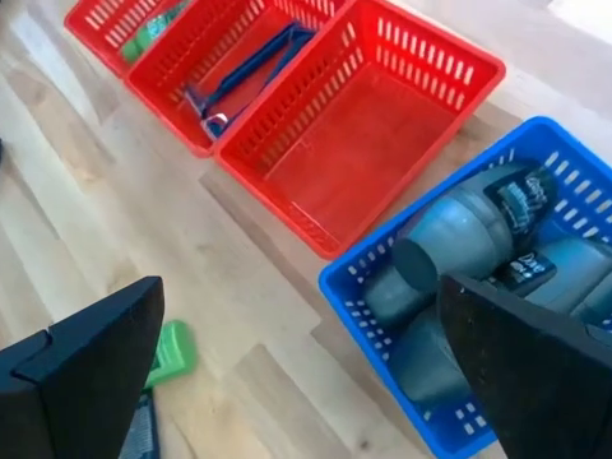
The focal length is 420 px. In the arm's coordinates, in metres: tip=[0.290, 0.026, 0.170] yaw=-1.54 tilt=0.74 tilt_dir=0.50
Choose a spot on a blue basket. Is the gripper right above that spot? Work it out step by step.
Blue basket: pixel (602, 211)
Spot straight below the gripper: (385, 325)
Gap right in the image ≈ 0.116 m
Gap up in the image ≈ 0.057 m
Image right, in the arm's axes = (cos(yaw), sin(yaw)) = (cos(-1.54), sin(-1.54)) = (0.031, -1.000)
Image up, in the arm's axes = (-sin(yaw), cos(yaw)) = (1.000, 0.031)
Move = gap right · image right + gap up · image up = 0.116 · (0.031, -1.000) + 0.057 · (1.000, 0.031) = (0.061, -0.114) m
Goal = tip + move = (0.290, 0.026) + (0.061, -0.114) = (0.351, -0.088) m
Length of the move = √(0.061² + (-0.114)²) = 0.129 m
Lined up (within 0.02 m)? 0.129 ≥ 0.02, so no
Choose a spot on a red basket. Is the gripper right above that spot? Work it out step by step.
Red basket: pixel (356, 116)
Spot straight below the gripper: (385, 325)
Gap right in the image ≈ -0.014 m
Gap up in the image ≈ 0.157 m
Image right, in the arm's axes = (cos(yaw), sin(yaw)) = (cos(-1.54), sin(-1.54)) = (0.031, -1.000)
Image up, in the arm's axes = (-sin(yaw), cos(yaw)) = (1.000, 0.031)
Move = gap right · image right + gap up · image up = -0.014 · (0.031, -1.000) + 0.157 · (1.000, 0.031) = (0.157, 0.019) m
Goal = tip + move = (0.290, 0.026) + (0.157, 0.019) = (0.447, 0.045) m
Length of the move = √(0.157² + 0.019²) = 0.158 m
Lined up (within 0.02 m)? 0.158 ≥ 0.02, so no
